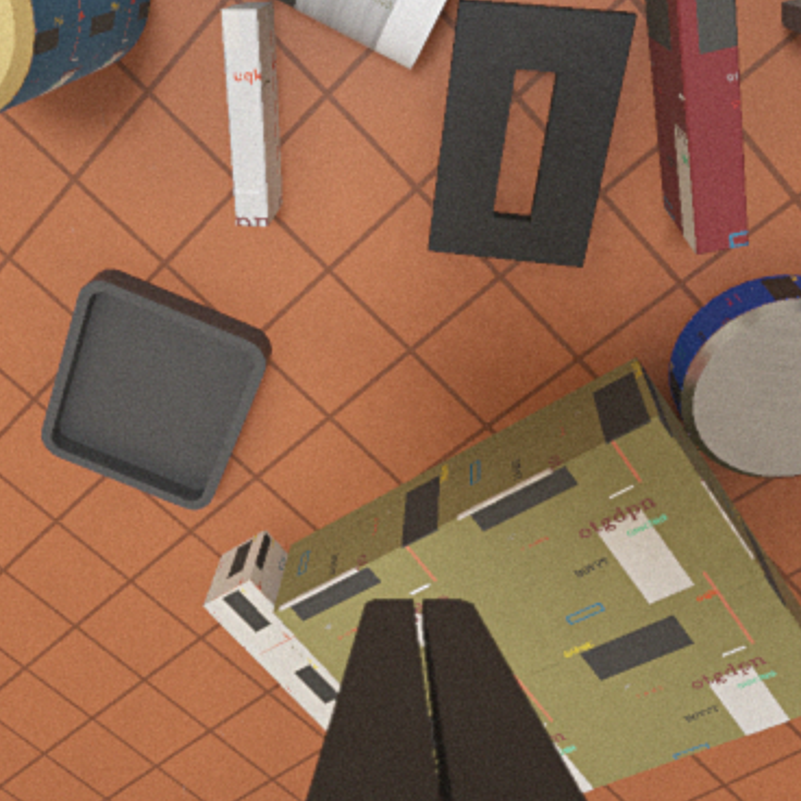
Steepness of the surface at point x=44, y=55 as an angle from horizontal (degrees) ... 90
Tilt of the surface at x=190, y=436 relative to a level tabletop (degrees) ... 0
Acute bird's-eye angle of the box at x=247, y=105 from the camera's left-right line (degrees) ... 89
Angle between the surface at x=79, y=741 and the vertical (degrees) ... 90
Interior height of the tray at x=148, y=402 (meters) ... 0.01
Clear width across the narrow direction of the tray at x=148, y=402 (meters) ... 0.08
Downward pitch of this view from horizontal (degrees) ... 62
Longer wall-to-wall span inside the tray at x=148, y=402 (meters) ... 0.09
